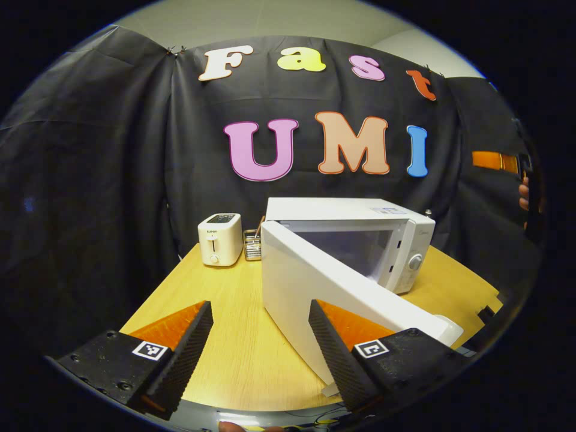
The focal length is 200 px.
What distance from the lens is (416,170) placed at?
2.448 feet

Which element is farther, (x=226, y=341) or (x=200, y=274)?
(x=200, y=274)

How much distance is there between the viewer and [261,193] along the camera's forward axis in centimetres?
75.0

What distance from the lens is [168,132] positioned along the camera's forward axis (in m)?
0.605

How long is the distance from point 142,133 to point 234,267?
65.7 centimetres

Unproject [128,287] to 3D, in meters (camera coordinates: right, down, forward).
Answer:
(-0.559, 0.296, 0.460)

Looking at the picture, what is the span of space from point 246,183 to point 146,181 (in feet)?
1.297

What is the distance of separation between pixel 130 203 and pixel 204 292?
16.93 inches

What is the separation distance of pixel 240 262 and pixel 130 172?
53.2 centimetres

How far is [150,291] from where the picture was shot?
0.566 meters

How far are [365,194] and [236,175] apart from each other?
0.542m

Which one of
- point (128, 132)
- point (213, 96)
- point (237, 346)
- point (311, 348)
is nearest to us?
point (311, 348)

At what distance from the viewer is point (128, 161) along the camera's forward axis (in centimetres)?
45.4

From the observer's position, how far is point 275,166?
0.729 metres

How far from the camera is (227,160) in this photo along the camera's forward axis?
0.709m

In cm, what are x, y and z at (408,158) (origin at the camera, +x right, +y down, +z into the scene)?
(57.3, -30.1, 73.0)

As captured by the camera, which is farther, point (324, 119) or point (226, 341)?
point (324, 119)

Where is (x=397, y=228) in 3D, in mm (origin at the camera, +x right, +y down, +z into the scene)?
(252, 30, 387)

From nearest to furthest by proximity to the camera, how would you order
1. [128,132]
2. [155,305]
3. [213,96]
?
[155,305] → [128,132] → [213,96]

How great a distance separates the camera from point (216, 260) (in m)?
0.543

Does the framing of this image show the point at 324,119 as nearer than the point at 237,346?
No

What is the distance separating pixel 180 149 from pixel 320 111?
59.4 centimetres

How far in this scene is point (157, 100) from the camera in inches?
20.40
